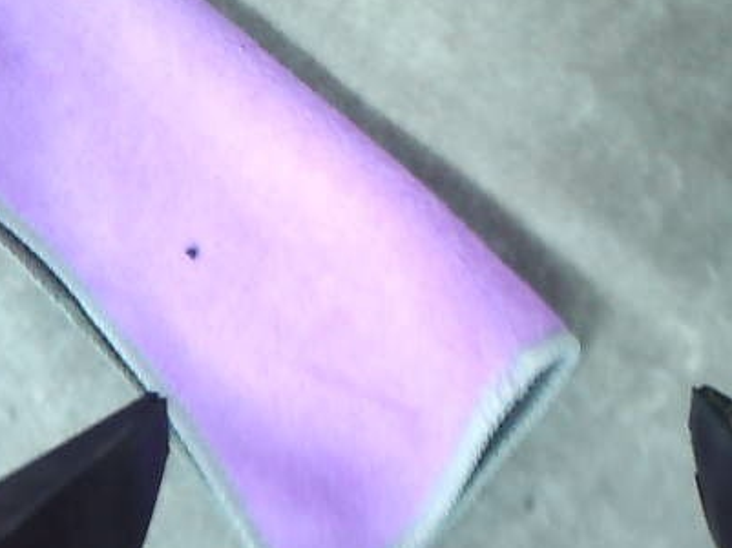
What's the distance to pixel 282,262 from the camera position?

245 mm

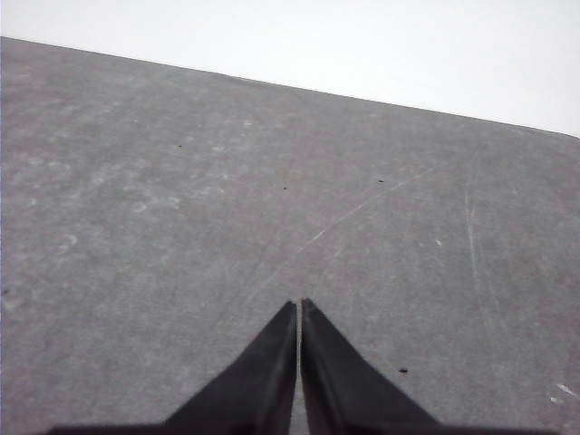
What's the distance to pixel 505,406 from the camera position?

241 mm

